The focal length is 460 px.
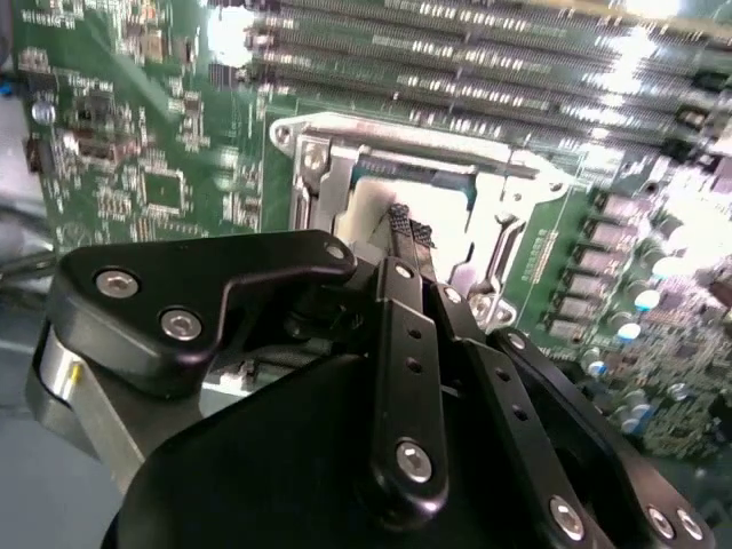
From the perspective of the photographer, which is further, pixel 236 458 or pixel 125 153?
pixel 125 153

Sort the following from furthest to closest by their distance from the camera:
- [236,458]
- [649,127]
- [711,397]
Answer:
1. [711,397]
2. [649,127]
3. [236,458]

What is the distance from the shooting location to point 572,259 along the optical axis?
0.546ft

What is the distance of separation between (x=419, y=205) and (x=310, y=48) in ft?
0.198

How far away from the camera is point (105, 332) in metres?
0.066

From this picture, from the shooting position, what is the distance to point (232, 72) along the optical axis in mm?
147

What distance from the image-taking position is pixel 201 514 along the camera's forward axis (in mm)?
52

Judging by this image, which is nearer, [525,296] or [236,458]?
[236,458]

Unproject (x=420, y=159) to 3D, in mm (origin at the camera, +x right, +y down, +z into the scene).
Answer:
(19, -38, 151)

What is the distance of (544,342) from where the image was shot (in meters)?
0.188

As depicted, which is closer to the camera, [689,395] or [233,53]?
[233,53]

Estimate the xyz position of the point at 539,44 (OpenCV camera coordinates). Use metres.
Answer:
(0.051, -0.067, 0.132)

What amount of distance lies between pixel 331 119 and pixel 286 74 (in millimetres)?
20

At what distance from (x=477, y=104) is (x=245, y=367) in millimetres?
137

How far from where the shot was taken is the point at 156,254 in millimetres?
82

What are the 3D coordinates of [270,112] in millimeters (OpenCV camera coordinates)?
(-32, -54, 153)

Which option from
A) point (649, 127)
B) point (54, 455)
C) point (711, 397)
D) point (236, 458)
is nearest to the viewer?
point (236, 458)

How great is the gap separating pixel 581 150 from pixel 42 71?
0.603 ft

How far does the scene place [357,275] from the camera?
11.9 centimetres

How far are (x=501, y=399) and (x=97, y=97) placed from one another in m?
0.163

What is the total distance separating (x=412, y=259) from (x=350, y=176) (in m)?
0.037

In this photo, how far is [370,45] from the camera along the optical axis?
0.137 meters

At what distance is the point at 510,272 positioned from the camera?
17.3 centimetres
